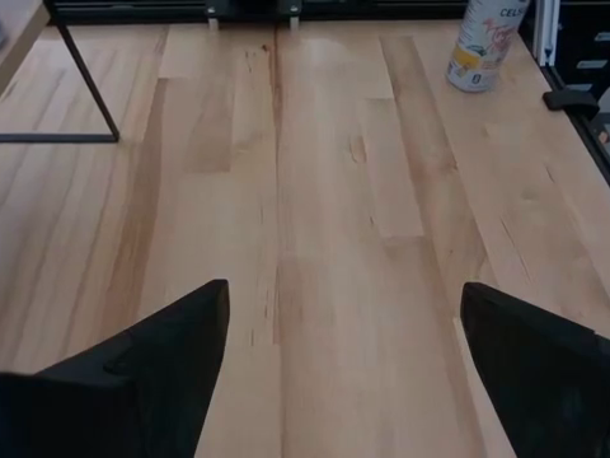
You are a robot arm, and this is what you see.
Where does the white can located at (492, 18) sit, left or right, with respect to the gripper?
right

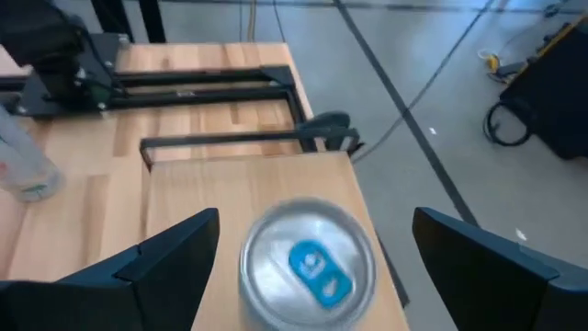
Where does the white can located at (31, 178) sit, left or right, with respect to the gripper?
left

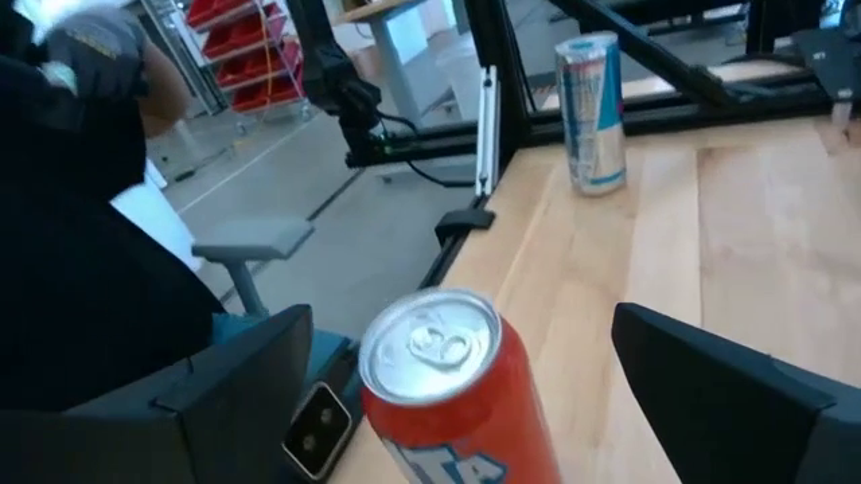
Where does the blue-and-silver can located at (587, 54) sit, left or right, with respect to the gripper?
right

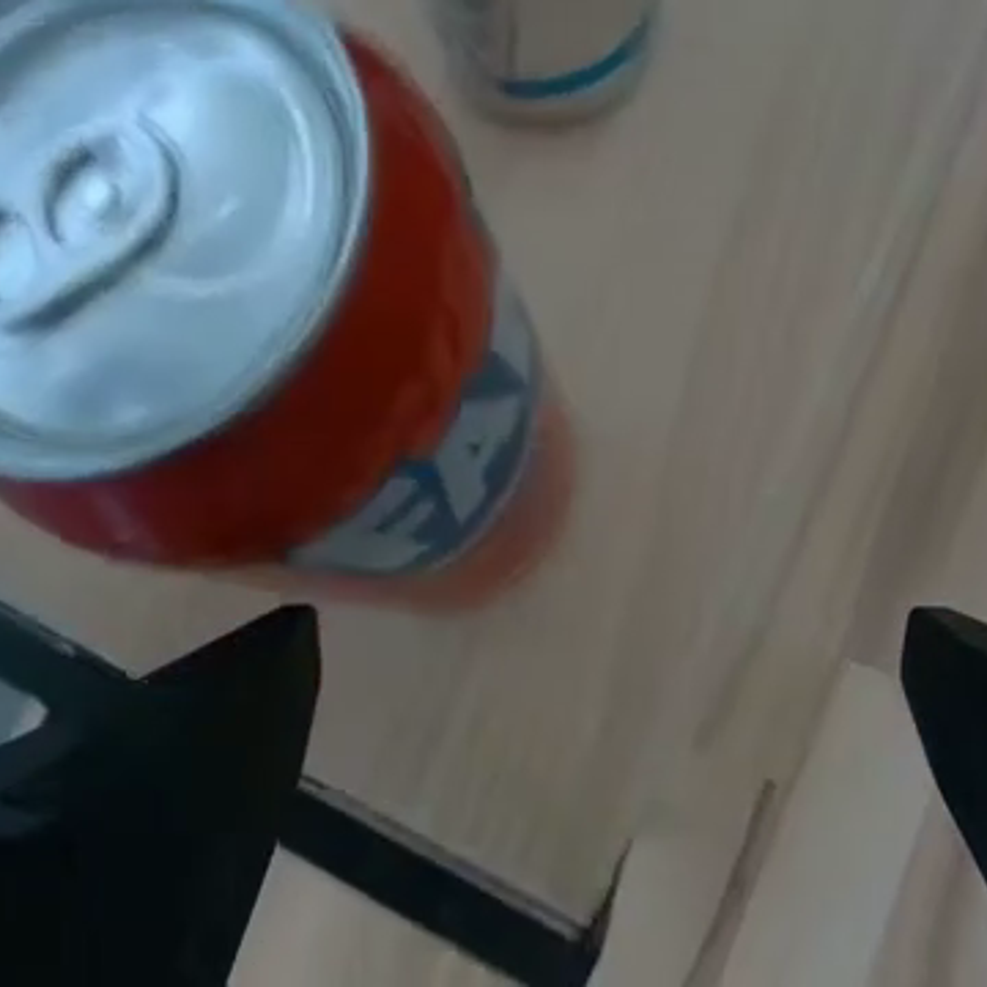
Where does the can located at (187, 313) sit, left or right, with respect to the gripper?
left

